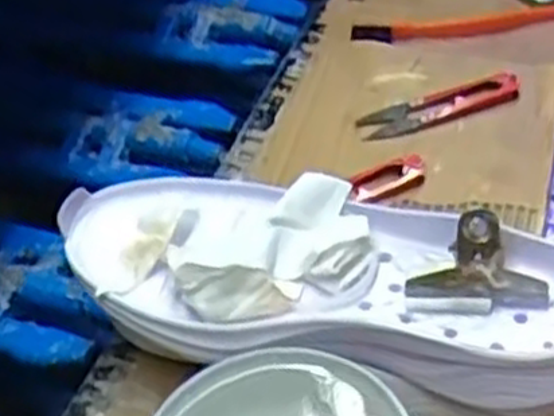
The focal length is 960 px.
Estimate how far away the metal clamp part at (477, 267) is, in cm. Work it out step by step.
Edge pixels: (404, 285), (549, 285)
Actual size ≈ 6.4 cm
Size in the image = 549 − 404 = 145 px
Depth = focal length × actual size / size in the image = 960 × 6.4 / 145 = 42.4 cm
